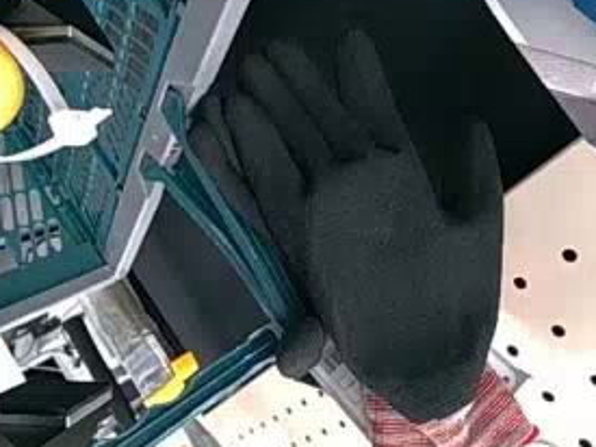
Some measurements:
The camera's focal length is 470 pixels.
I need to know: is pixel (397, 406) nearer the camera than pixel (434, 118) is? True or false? True.
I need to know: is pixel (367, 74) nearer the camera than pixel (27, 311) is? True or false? True.
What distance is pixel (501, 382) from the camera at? From the lens, pixel (501, 382) is about 22.9 centimetres away.
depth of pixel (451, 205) Looking through the camera, pixel (451, 205) is about 22.1 centimetres away.
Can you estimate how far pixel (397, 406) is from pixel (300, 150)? The direct distance between pixel (300, 150) and pixel (397, 406) works out to 12.1 centimetres.
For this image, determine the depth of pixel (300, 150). Looking through the camera, pixel (300, 150) is about 21.5 centimetres away.
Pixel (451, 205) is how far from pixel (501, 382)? Taking depth into account, pixel (501, 382) and pixel (451, 205) are 9.4 centimetres apart.
